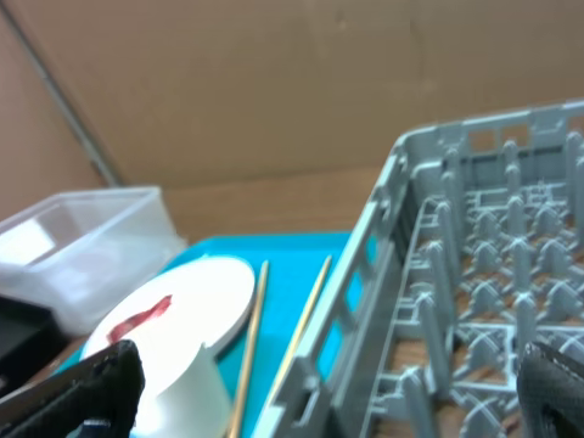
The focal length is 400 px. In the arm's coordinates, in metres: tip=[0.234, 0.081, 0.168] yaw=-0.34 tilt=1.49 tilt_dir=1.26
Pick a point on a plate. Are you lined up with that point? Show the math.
Plate: at (180, 309)
Spot straight below the gripper: below the image
Error right in the image ≈ -0.219 m
Error up in the image ≈ 0.258 m
Image right, in the arm's axes = (cos(yaw), sin(yaw)) = (cos(-0.34), sin(-0.34)) = (0.943, -0.333)
Image up, in the arm's axes = (-sin(yaw), cos(yaw)) = (0.333, 0.943)
Move = error right × image right + error up × image up = -0.219 × (0.943, -0.333) + 0.258 × (0.333, 0.943) = (-0.121, 0.316) m
Target = tip + move = (0.234, 0.081) + (-0.121, 0.316) = (0.113, 0.397) m
Length of the move = √((-0.121)² + 0.316²) = 0.338 m
Lined up (within 0.02 m)? 0.338 ≥ 0.02, so no
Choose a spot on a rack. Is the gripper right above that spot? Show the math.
Rack: at (527, 268)
Spot straight below the gripper: below the image
Error right in the image ≈ 0.099 m
Error up in the image ≈ 0.138 m
Image right, in the arm's axes = (cos(yaw), sin(yaw)) = (cos(-0.34), sin(-0.34)) = (0.943, -0.333)
Image up, in the arm's axes = (-sin(yaw), cos(yaw)) = (0.333, 0.943)
Move = error right × image right + error up × image up = 0.099 × (0.943, -0.333) + 0.138 × (0.333, 0.943) = (0.139, 0.097) m
Target = tip + move = (0.234, 0.081) + (0.139, 0.097) = (0.373, 0.178) m
Length of the move = √(0.139² + 0.097²) = 0.169 m
Lined up (within 0.02 m)? 0.169 ≥ 0.02, so no
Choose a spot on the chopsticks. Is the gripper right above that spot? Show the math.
Chopsticks: at (251, 337)
Spot straight below the gripper: below the image
Error right in the image ≈ -0.129 m
Error up in the image ≈ 0.202 m
Image right, in the arm's axes = (cos(yaw), sin(yaw)) = (cos(-0.34), sin(-0.34)) = (0.943, -0.333)
Image up, in the arm's axes = (-sin(yaw), cos(yaw)) = (0.333, 0.943)
Move = error right × image right + error up × image up = -0.129 × (0.943, -0.333) + 0.202 × (0.333, 0.943) = (-0.054, 0.233) m
Target = tip + move = (0.234, 0.081) + (-0.054, 0.233) = (0.180, 0.314) m
Length of the move = √((-0.054)² + 0.233²) = 0.239 m
Lined up (within 0.02 m)? 0.239 ≥ 0.02, so no
